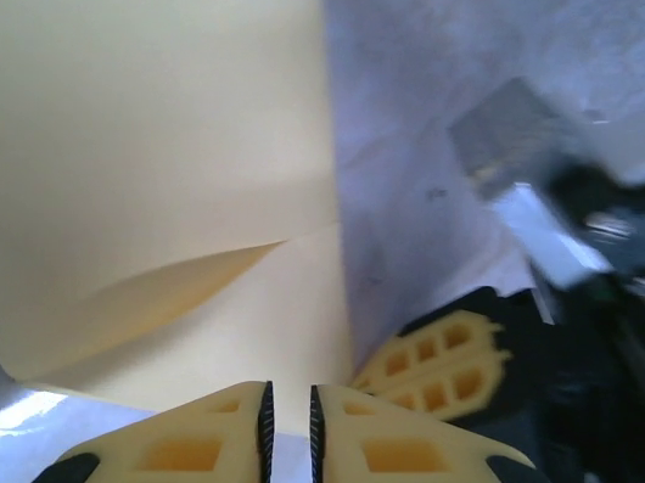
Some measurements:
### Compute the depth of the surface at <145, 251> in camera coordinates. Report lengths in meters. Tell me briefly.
From the lens, the surface at <145, 251> is about 0.111 m away.

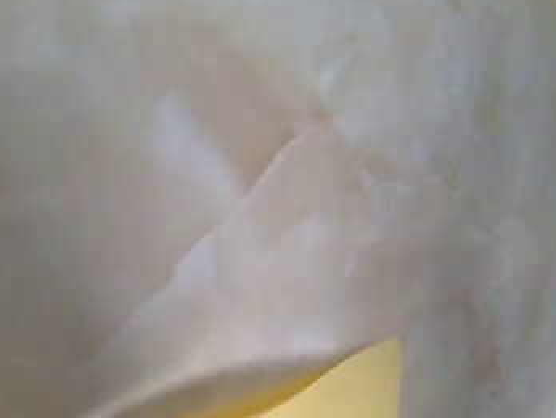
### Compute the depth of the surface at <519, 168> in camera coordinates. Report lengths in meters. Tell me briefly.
From the lens, the surface at <519, 168> is about 0.234 m away.

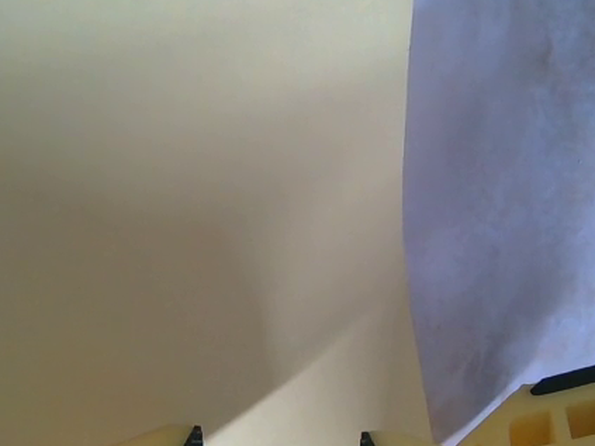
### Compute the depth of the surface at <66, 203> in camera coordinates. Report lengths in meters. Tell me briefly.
From the lens, the surface at <66, 203> is about 0.079 m away.

